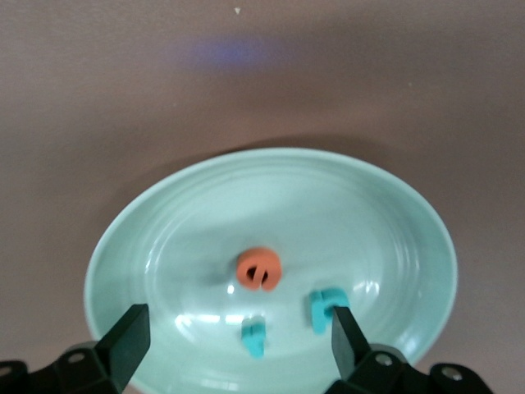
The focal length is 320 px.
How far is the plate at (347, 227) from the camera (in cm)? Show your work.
Actual span ~ 18.4 cm
Opposite edges: (88, 270), (456, 270)
Apparent span = 456 - 88 = 368 px
Depth = focal length * actual span / apparent span = 320 * 18.4 / 368 = 16.0 cm
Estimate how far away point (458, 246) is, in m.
0.19
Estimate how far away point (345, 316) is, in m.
0.13
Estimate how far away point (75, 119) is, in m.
0.14
